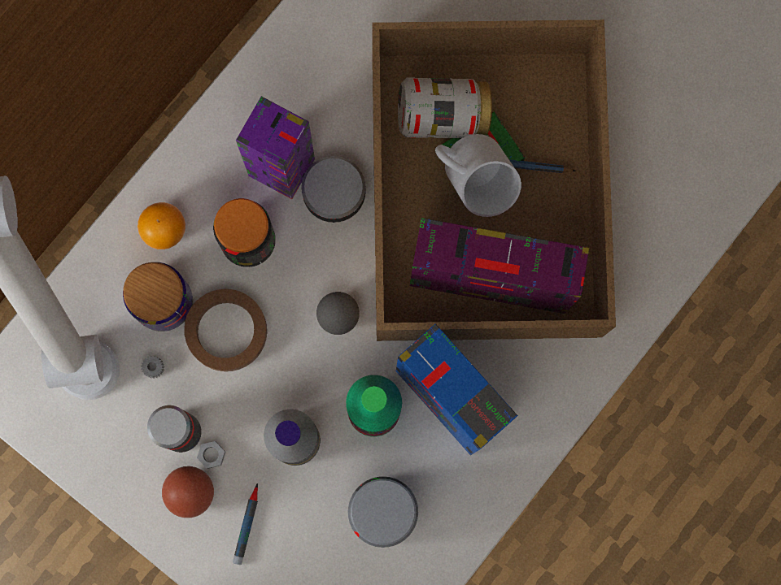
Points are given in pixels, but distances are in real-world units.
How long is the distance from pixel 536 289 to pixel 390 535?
0.350 meters

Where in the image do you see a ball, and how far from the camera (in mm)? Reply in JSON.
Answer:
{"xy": [338, 313], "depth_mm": 1997}

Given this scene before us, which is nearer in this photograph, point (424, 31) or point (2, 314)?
point (424, 31)

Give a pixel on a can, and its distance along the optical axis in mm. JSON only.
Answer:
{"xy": [174, 429], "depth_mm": 1895}

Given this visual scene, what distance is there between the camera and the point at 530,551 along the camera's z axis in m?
2.612

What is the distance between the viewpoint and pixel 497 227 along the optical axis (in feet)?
6.791

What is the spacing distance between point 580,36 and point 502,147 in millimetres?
178

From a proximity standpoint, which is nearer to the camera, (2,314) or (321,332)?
(321,332)

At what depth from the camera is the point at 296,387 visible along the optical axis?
2039 millimetres

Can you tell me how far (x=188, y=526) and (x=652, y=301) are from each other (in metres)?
0.681

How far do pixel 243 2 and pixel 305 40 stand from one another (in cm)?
61.5

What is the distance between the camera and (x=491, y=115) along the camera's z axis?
2.060m

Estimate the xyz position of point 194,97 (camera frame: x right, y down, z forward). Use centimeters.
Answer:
(-34.6, -34.3, 271.9)

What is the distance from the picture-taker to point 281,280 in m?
2.059

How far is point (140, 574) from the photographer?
259.9 cm

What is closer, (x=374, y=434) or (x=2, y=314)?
(x=374, y=434)

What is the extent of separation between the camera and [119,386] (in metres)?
2.036

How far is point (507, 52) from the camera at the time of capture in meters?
2.095

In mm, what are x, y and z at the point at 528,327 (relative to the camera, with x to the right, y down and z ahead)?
(173, 43, 1933)
